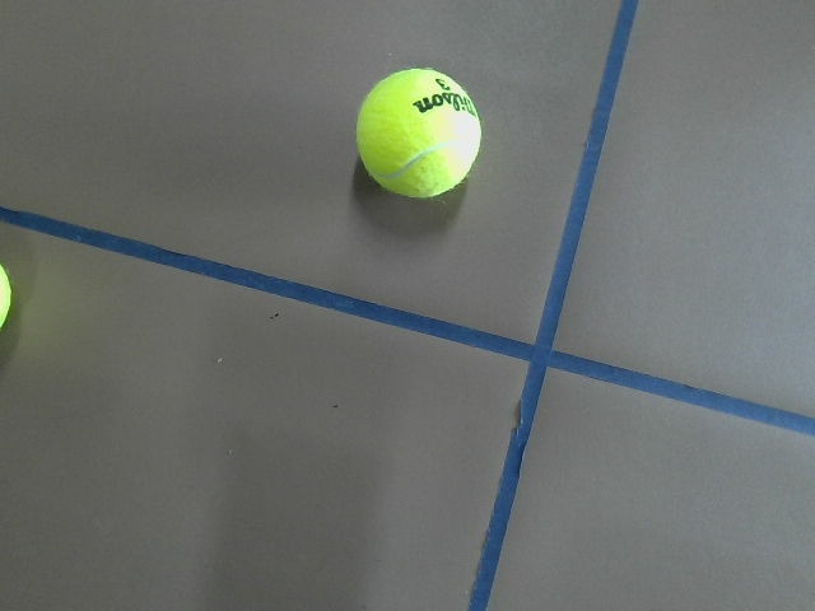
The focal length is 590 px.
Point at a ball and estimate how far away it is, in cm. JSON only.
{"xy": [417, 121], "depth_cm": 29.6}
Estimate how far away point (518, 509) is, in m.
0.34
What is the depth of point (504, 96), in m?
0.36
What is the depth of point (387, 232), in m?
0.36
